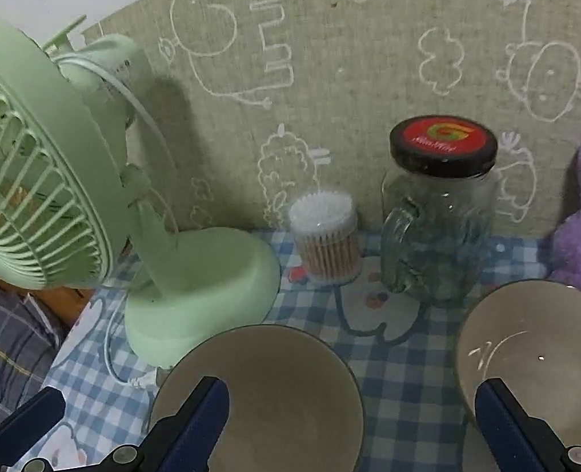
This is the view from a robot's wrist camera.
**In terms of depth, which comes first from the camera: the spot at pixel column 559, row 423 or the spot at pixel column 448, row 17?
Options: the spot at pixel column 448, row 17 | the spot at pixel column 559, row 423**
the spot at pixel column 559, row 423

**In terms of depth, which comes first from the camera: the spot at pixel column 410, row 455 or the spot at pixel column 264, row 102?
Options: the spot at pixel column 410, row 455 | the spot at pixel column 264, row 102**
the spot at pixel column 410, row 455

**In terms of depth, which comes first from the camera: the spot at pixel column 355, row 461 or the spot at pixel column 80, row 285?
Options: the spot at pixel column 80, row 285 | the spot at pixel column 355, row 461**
the spot at pixel column 355, row 461

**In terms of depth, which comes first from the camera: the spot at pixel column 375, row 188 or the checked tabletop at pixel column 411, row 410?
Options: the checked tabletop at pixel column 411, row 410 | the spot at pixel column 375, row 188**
the checked tabletop at pixel column 411, row 410

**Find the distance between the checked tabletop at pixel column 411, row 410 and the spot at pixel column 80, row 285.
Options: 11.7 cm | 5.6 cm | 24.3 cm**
24.3 cm

